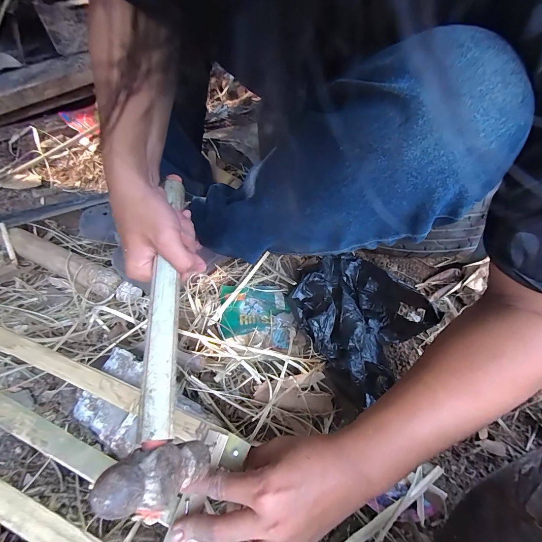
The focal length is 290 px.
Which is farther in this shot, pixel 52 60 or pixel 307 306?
pixel 52 60

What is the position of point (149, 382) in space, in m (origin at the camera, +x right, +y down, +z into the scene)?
(-0.089, 0.082, 0.210)

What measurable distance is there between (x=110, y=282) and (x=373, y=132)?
448mm

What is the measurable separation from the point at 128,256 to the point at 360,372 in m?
0.278

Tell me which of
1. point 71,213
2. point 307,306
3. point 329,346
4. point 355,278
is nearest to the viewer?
point 329,346

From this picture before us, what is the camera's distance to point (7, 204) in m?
0.642

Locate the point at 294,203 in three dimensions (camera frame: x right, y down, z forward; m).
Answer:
(0.019, -0.054, 0.227)

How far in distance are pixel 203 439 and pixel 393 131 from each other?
1.001 ft

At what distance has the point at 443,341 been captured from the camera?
261 mm

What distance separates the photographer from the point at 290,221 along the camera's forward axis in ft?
0.777

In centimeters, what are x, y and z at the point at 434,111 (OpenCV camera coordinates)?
(8.5, -8.3, 14.9)

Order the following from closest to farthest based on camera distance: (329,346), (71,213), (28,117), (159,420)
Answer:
(159,420) < (329,346) < (71,213) < (28,117)

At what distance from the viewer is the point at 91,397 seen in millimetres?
316

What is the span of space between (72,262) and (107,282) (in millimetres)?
73

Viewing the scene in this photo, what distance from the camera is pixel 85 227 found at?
1.662ft

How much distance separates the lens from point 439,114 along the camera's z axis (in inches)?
5.89

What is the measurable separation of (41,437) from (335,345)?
32.6cm

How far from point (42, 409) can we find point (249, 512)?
0.323 meters

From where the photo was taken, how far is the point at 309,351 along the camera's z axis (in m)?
0.400

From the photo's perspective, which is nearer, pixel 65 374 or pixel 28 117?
pixel 65 374

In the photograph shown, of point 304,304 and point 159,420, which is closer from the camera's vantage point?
point 159,420

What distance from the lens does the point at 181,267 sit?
260 millimetres

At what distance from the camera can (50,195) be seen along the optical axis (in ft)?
2.193
